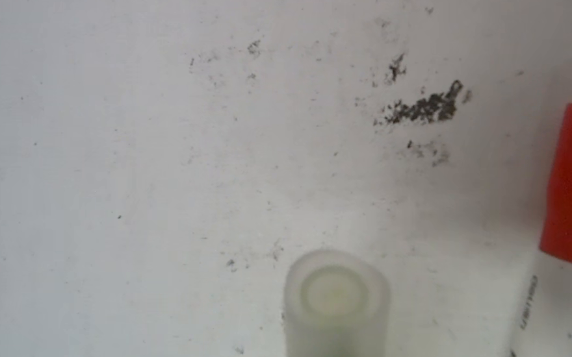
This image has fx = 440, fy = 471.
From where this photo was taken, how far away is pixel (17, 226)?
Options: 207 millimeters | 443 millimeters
207 millimeters
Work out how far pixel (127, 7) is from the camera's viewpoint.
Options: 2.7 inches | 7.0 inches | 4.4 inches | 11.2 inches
7.0 inches
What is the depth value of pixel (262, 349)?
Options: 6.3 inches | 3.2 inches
6.3 inches
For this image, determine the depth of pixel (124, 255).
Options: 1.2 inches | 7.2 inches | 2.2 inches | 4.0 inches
7.2 inches
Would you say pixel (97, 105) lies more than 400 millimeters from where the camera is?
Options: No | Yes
No
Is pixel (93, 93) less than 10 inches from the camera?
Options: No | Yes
Yes
